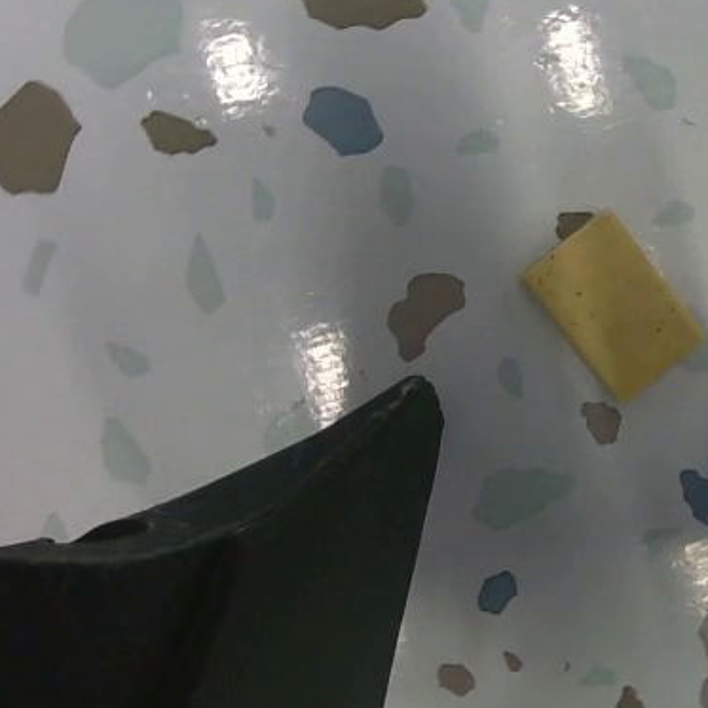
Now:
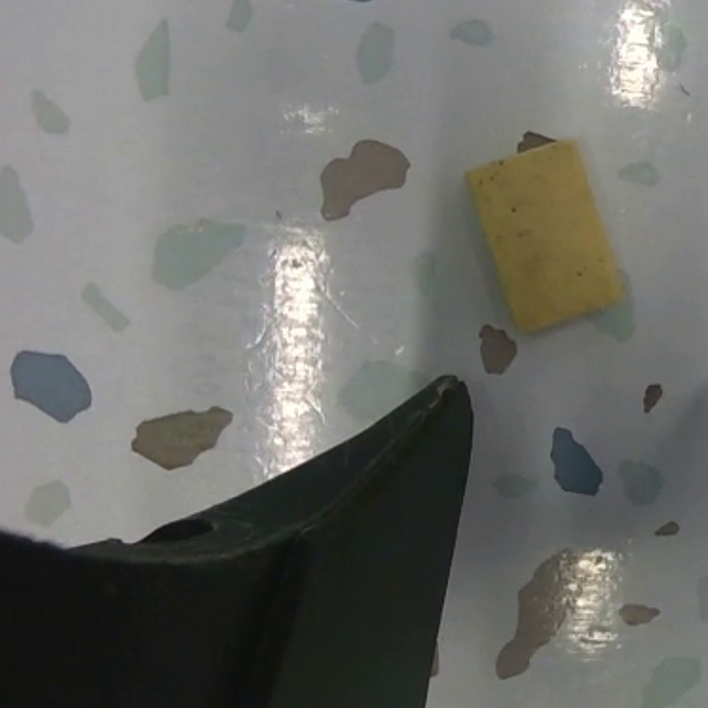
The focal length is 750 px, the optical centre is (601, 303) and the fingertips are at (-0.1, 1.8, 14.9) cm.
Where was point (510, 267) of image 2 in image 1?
[593, 347]
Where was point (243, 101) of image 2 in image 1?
[295, 282]
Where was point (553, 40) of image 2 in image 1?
[552, 121]
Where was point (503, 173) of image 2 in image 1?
[557, 265]
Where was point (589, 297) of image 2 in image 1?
[674, 346]
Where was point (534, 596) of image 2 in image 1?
out of view
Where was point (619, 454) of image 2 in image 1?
out of view
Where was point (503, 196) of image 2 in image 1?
[565, 285]
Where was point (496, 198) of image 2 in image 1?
[559, 290]
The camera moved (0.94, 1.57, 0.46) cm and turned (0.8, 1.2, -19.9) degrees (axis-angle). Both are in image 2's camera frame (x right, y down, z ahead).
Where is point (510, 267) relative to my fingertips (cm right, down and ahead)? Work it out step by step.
In image 1: (593, 347)
Lens distortion: small
Corrected for the turn = (593, 347) rotated by (-0.8, -1.2, 19.9) degrees = (561, 349)
Shift in y = 349 - 267 = 82 px
Pixels from centre = 349 - 303 = 46 px
Depth = (focal length · move down - pixels from centre · move ahead) / shift = (750 · 1.57 - 46 · 0.46) / 82 = (1177.5 - 21.16) / 82 = 1156.34 / 82 = 14.1 cm
Right of the camera = (x - centre x) · depth / focal length = (510 - 601) · 14.1 / 750 = -1.7 cm
Down from the camera = (y - centre y) · depth / focal length = (267 - 303) · 14.1 / 750 = -0.7 cm
From the fingertips = (right, down, depth) - fingertips = (-1.7, -0.7, 14.1) - (-0.1, 1.8, 14.9) = (-1.6, -2.5, -0.8) cm
Between the fingers? no
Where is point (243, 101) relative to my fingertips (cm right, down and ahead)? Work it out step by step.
In image 1: (295, 282)
Lens distortion: small
Corrected for the turn = (295, 282) rotated by (-0.8, -1.2, 19.9) degrees = (301, 186)
Shift in y = 186 - 101 = 85 px
Pixels from centre = 186 - 303 = -117 px
Depth = (focal length · move down - pixels from centre · move ahead) / shift = (750 · 1.57 - (-117) · 0.46) / 85 = (1177.5 - (-53.82)) / 85 = 1231.32 / 85 = 14.5 cm
Right of the camera = (x - centre x) · depth / focal length = (243 - 601) · 14.5 / 750 = -6.9 cm
Down from the camera = (y - centre y) · depth / focal length = (101 - 303) · 14.5 / 750 = -3.9 cm
From the fingertips = (right, down, depth) - fingertips = (-6.9, -3.9, 14.5) - (-0.1, 1.8, 14.9) = (-6.8, -5.7, -0.4) cm
Between the fingers? no
